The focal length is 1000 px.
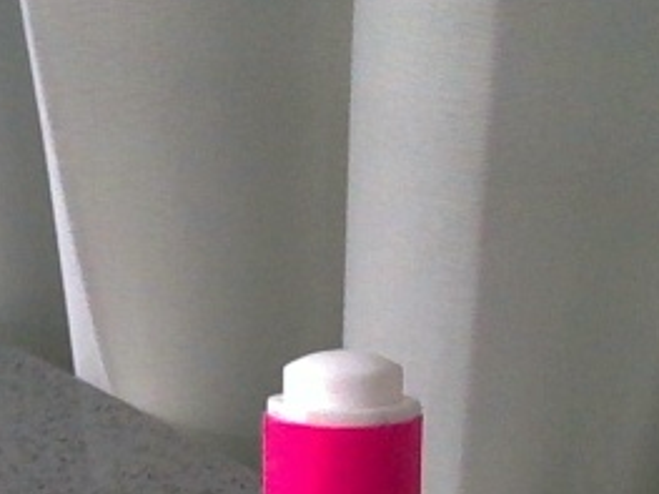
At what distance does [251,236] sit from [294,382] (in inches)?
12.60

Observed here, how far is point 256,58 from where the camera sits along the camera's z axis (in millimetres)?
376

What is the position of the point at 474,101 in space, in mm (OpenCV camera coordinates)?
(37, -37, 272)

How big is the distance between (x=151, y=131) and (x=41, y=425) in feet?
0.481

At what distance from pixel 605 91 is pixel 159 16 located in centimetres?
16.6

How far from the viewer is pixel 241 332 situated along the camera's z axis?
0.435 metres

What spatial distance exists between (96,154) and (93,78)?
0.104 ft

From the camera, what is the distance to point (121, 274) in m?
0.427

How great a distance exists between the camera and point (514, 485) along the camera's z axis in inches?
13.82

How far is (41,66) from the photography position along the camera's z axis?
37.8cm

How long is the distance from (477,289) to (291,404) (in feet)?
0.703

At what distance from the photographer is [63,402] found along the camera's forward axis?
1.486ft

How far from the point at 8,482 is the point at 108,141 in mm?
148

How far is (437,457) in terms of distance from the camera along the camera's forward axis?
343 millimetres

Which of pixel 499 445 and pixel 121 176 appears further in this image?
pixel 121 176

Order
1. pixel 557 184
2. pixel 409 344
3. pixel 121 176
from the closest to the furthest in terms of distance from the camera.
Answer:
pixel 557 184 < pixel 409 344 < pixel 121 176

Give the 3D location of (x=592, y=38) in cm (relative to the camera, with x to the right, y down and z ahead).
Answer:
(6.8, -5.3, 27.5)

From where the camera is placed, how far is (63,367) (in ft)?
1.673

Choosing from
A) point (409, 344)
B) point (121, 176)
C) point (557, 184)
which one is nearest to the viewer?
point (557, 184)

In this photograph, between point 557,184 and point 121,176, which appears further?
point 121,176

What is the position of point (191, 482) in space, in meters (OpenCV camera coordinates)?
(-0.058, 0.098, 0.406)

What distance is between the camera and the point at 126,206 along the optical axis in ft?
1.347
